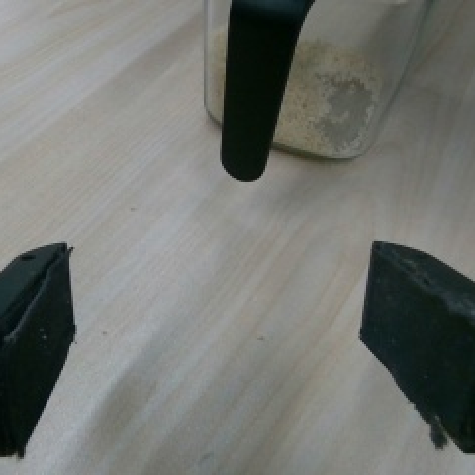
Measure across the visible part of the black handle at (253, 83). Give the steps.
Real size ≈ 1.7 cm
Edges: (226, 76), (283, 92)
Size in the image = √((283 − 226)² + (92 − 76)²) = 59 px
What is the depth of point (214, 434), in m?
0.118
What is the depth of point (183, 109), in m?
0.195
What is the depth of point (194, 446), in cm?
11.7
